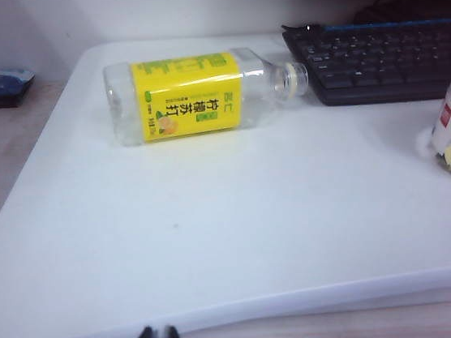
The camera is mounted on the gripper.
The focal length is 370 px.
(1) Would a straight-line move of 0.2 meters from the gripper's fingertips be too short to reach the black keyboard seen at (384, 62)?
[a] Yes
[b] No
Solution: [a]
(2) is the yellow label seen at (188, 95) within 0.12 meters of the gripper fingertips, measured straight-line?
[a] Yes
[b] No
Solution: [b]
